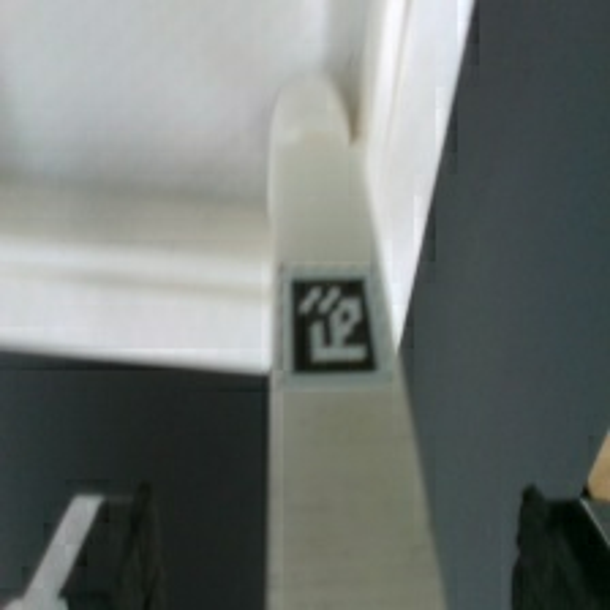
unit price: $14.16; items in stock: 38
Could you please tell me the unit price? $14.16
What depth does the camera see point column 230, row 477 at (cm)? Roughly is fine. Don't use digits. Twenty-six centimetres.
dist point column 374, row 562 to the tagged leg located at column 333, row 409 (cm)? Roughly is fine. Don't use digits. Two centimetres.
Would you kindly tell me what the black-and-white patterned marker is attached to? It is on the pale, leg-like post.
Estimate the camera's range to the tagged leg located at column 333, row 409. (Unit: cm) Roughly is fine. Don't use digits. Ten centimetres.
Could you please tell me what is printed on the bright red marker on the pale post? The marker isn't red; it is black with a whitish, blocky pattern.
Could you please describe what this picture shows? A pale, leg-like post with a black-and-white marker on it stands at the corner of a white frame, against a dark grey surface, with dark gripper fingers at the lower edges.
Is point column 573, row 317 or point column 12, row 91 the nearer one? Point column 12, row 91.
